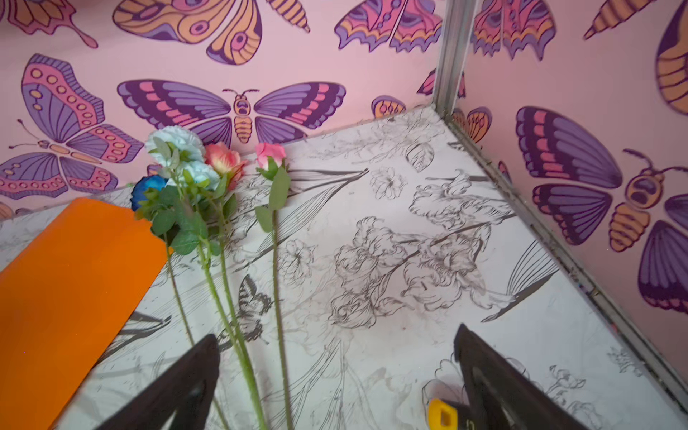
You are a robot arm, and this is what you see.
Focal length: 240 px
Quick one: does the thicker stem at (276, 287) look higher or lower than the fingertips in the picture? higher
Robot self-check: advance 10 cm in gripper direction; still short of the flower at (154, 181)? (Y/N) Y
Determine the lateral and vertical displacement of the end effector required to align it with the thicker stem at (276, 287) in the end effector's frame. left by 7.4 cm; down by 12.9 cm
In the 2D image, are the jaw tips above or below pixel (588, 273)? below
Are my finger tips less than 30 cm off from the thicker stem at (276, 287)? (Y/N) Y
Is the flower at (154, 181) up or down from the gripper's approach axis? down
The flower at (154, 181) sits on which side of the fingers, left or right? left
